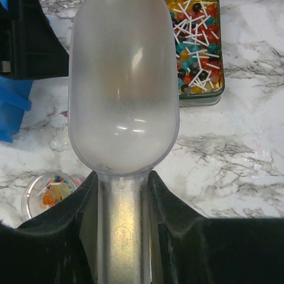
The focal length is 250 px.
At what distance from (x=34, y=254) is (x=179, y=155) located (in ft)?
1.068

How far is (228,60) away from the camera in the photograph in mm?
374

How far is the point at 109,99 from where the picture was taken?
122 mm

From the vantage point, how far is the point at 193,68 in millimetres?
363

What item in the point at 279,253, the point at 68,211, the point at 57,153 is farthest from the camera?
the point at 57,153

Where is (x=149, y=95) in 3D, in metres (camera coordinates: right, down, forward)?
(0.004, -0.023, 0.125)

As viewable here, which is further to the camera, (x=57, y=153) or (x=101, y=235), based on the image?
(x=57, y=153)

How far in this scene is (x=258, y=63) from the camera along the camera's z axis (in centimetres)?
36.6

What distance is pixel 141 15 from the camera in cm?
12.6

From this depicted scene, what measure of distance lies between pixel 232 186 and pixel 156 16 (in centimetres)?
27.7

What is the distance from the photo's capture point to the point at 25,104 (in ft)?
1.321

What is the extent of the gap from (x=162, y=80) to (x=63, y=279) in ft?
0.318

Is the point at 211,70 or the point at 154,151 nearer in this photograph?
the point at 154,151

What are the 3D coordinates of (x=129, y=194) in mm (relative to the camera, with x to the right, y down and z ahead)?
(-6, 25, 121)

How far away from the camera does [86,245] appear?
0.084 metres

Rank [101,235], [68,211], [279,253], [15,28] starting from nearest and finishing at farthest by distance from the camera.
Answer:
[279,253] → [68,211] → [101,235] → [15,28]

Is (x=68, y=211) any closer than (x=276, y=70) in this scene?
Yes

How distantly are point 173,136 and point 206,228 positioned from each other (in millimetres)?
95

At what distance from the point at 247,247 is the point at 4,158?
0.453 metres

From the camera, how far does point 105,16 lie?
0.125 metres

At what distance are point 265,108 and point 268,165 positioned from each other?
0.081 m

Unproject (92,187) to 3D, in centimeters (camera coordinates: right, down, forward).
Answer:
(-2.3, 2.1, 11.2)

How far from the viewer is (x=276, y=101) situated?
0.353 m
